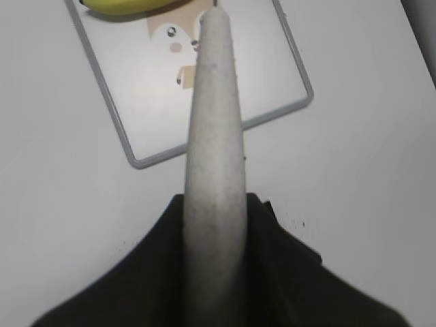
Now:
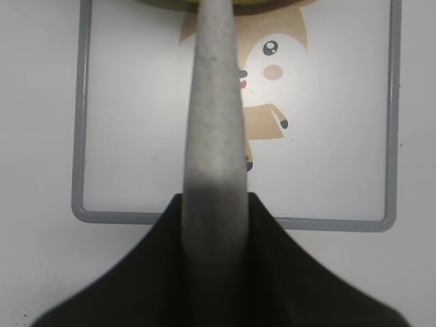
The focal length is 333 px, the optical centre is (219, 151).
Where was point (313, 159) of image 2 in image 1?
[256, 77]
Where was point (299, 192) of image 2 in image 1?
[256, 99]
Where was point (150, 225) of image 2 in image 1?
[179, 154]
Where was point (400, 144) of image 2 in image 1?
[300, 50]
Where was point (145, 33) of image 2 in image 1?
[128, 40]
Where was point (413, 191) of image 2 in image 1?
[317, 74]
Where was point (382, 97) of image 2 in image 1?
[280, 27]
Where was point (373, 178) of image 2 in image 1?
[293, 75]
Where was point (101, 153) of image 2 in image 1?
[132, 122]
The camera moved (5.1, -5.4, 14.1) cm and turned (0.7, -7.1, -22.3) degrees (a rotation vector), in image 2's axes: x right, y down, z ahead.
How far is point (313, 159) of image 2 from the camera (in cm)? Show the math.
Match in image 1: (256, 77)
Lens distortion: small
With the camera's turn undone = (256, 77) rotated by (-0.7, 7.1, 22.3) degrees = (323, 107)
Disparity in y = 107 − 159 = -52 px
Pixels from centre = 107 − 151 = -44 px
Depth = (focal length × move down − pixels from centre × move ahead) / disparity = (333 × (-5.4) − (-44) × 14.1) / (-52) = (-1798.2 − (-620.4)) / (-52) = -1177.8 / (-52) = 22.6 cm
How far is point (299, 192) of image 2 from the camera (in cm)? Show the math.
Match in image 1: (256, 99)
Lens distortion: small
With the camera's turn undone = (256, 99) rotated by (-0.7, 7.1, 22.3) degrees = (314, 128)
Disparity in y = 128 − 192 = -64 px
Pixels from centre = 128 − 151 = -23 px
Depth = (focal length × move down − pixels from centre × move ahead) / disparity = (333 × (-5.4) − (-23) × 14.1) / (-64) = (-1798.2 − (-324.3)) / (-64) = -1473.9 / (-64) = 23.0 cm
